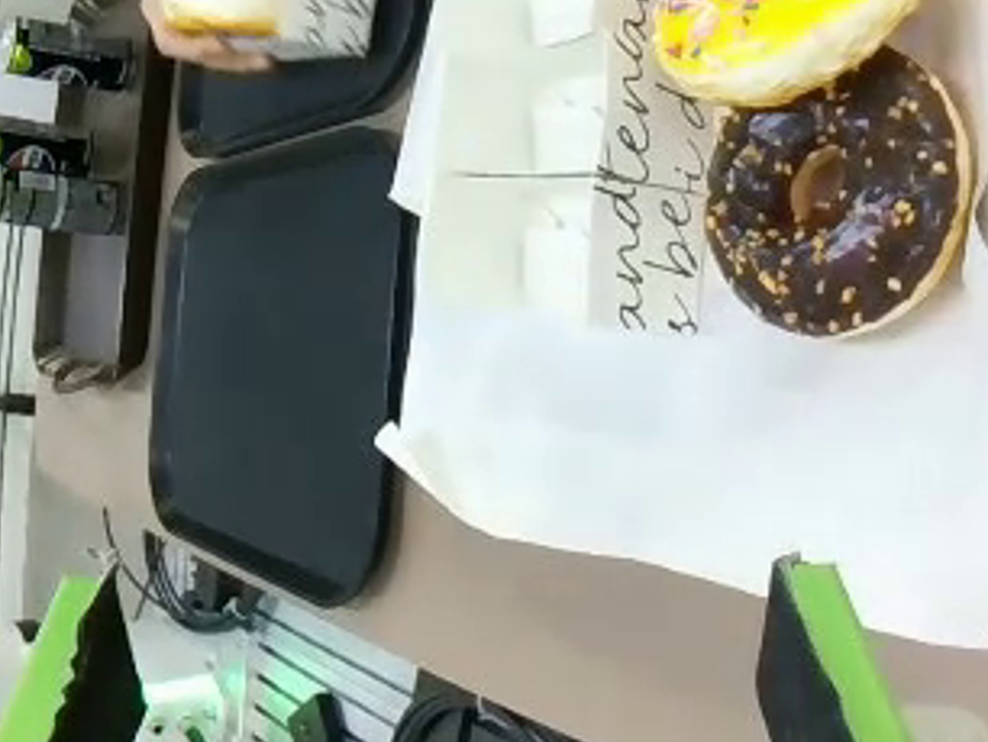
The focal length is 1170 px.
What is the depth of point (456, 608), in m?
0.541
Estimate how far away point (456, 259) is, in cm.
51.0
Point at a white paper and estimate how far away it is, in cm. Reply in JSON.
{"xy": [744, 443], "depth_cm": 37.9}
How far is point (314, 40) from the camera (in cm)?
62.8
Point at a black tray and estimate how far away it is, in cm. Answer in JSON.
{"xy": [285, 324], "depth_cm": 71.5}
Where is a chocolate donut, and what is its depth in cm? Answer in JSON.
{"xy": [837, 211], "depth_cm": 32.7}
